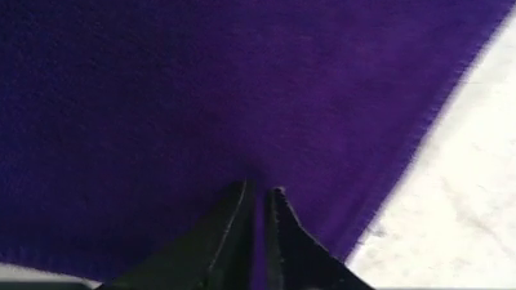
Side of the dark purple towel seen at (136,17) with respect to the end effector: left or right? left
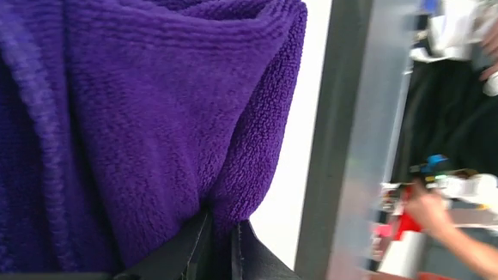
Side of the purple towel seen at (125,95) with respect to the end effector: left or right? left
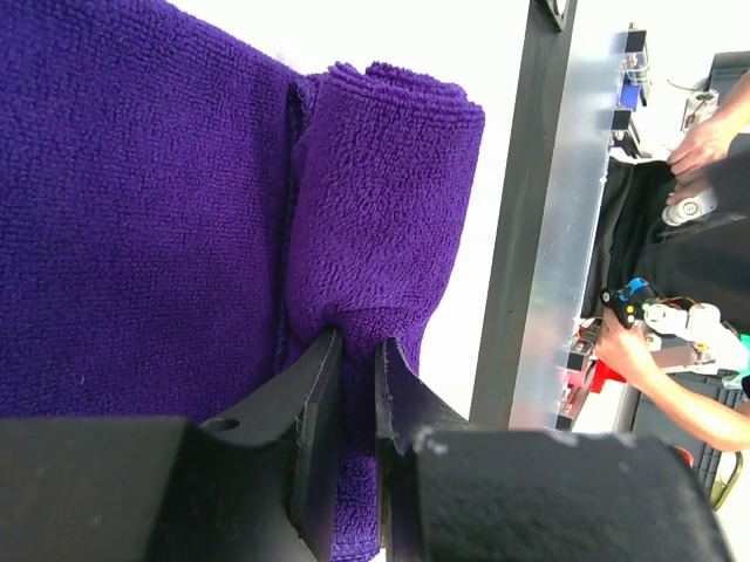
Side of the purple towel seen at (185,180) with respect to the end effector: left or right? left
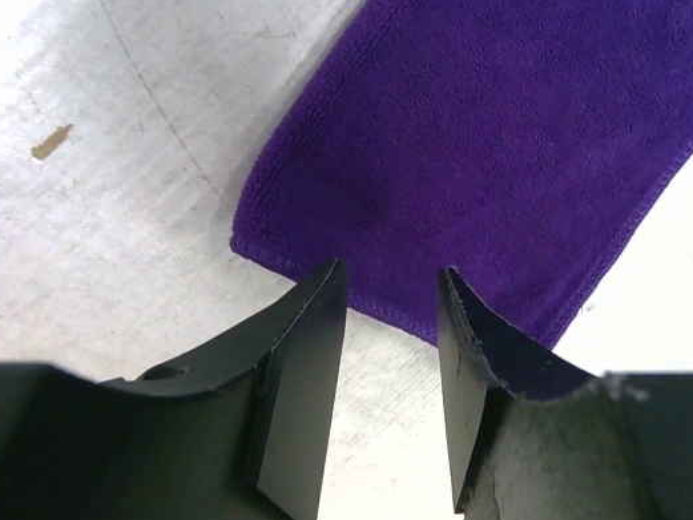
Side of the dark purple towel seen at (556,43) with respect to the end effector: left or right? right
